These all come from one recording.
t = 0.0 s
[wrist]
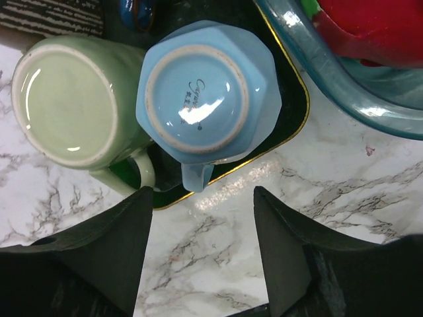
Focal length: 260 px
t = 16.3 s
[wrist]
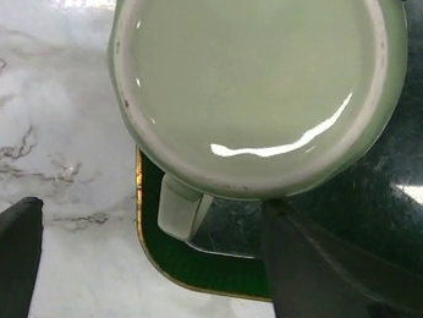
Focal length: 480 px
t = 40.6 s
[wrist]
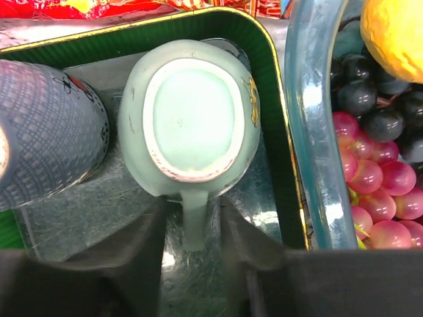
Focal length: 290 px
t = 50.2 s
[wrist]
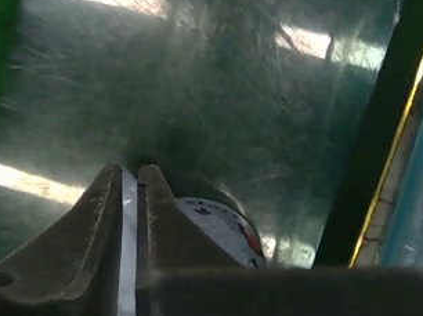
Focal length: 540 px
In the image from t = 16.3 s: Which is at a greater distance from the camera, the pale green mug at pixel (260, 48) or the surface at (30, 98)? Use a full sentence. Of the pale green mug at pixel (260, 48) and the surface at (30, 98), the one with the larger depth is the surface at (30, 98).
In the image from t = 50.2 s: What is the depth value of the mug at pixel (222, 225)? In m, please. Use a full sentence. As far as I can tell, the mug at pixel (222, 225) is 0.231 m from the camera.
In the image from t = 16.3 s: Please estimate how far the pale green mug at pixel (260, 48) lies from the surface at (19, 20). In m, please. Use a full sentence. The distance separating the pale green mug at pixel (260, 48) and the surface at (19, 20) is roughly 0.159 m.
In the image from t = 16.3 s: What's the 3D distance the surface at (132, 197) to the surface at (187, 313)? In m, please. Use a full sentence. The 3D distance between the surface at (132, 197) and the surface at (187, 313) comes to 0.069 m.
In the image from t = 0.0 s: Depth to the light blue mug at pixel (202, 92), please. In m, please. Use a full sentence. The distance between the lens and the light blue mug at pixel (202, 92) is 0.115 m.
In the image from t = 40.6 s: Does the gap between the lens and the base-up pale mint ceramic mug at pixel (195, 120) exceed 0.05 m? Yes.
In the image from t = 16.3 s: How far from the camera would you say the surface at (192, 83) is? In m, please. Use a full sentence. The z-distance from the camera to the surface at (192, 83) is 0.127 m.
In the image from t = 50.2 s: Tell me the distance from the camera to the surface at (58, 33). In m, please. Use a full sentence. Measured from the camera, the surface at (58, 33) is 0.238 m away.
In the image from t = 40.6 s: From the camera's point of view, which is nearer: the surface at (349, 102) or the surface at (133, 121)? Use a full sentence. Comparing the surface at (349, 102) and the surface at (133, 121), the smaller distance from the camera belongs to the surface at (133, 121).
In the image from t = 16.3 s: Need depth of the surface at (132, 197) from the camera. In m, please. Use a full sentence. Measured from the camera, the surface at (132, 197) is 0.244 m away.
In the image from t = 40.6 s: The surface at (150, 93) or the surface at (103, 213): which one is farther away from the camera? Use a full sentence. Of the two, the surface at (150, 93) and the surface at (103, 213), the farther is the surface at (103, 213).
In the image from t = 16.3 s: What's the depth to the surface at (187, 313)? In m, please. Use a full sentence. The camera is separated from the surface at (187, 313) by 0.256 m.
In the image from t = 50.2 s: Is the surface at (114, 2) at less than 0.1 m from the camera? No.
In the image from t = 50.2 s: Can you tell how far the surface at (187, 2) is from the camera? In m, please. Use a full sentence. The depth at the surface at (187, 2) is 0.235 m.
